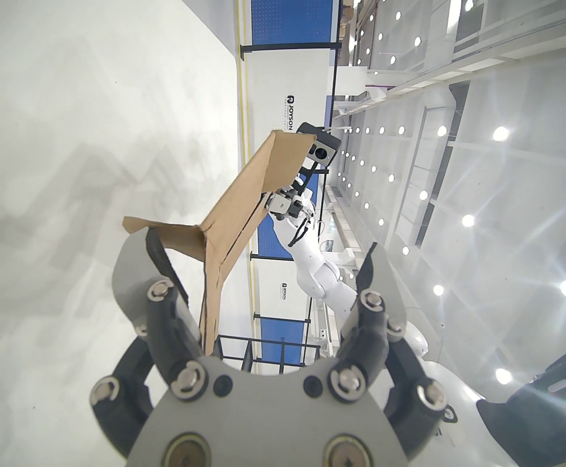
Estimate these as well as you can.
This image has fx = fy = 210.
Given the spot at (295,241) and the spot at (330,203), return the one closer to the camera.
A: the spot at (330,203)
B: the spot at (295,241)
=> B
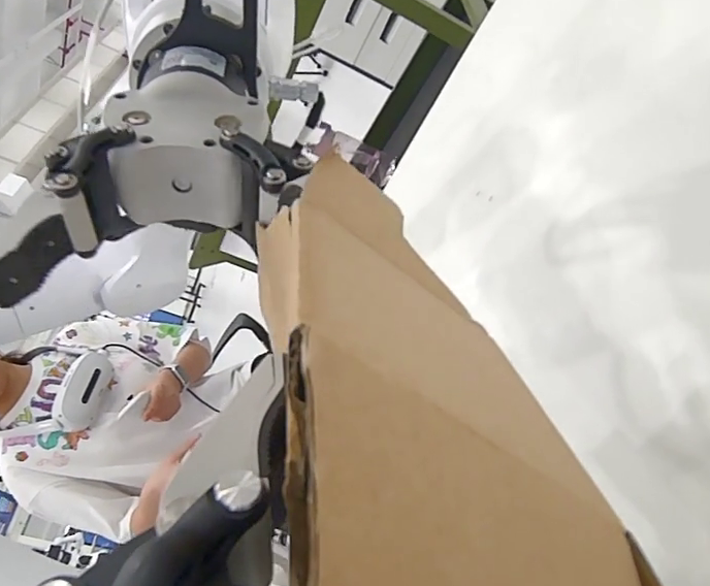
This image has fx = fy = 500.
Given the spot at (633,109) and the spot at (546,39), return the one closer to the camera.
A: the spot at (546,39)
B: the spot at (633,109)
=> B
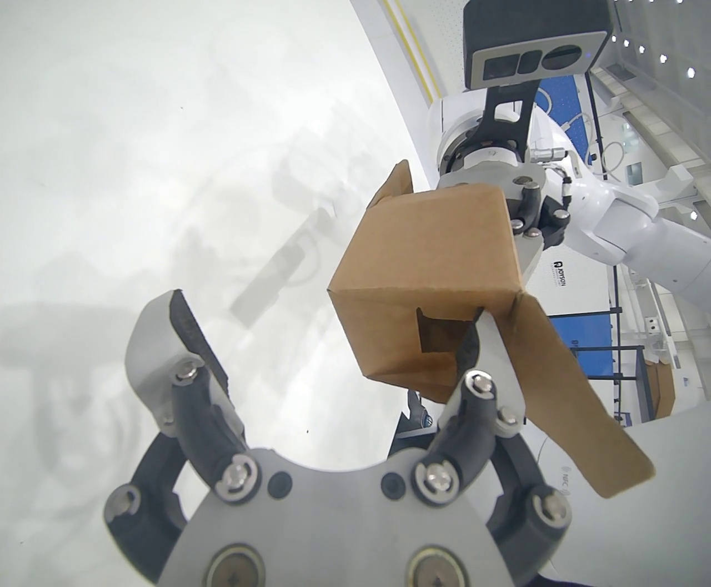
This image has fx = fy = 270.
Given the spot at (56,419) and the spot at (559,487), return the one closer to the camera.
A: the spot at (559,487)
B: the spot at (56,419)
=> B
